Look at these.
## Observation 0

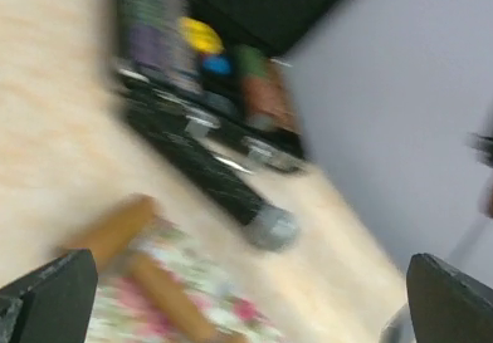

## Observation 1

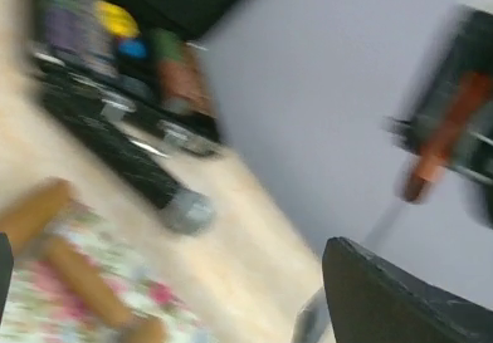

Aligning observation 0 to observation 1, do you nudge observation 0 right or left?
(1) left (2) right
1

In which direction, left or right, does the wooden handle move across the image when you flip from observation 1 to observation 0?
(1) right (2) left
1

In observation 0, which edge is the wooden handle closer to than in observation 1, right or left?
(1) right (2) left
1

